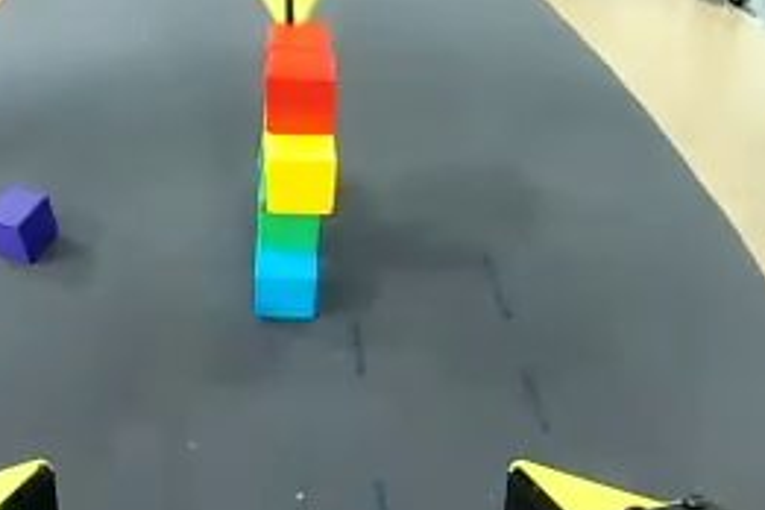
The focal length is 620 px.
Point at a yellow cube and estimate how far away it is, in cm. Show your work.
Location: (300, 159)
Edges: (300, 136), (300, 215)
Size in the image = 215 - 136 = 79 px
Actual size ≈ 3.5 cm
Depth = focal length · actual size / size in the image = 620 · 3.5 / 79 = 27.5 cm
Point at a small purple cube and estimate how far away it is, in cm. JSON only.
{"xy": [21, 224], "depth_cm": 31.9}
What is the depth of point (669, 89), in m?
2.288
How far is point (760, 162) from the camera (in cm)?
193.2
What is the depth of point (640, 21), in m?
2.867
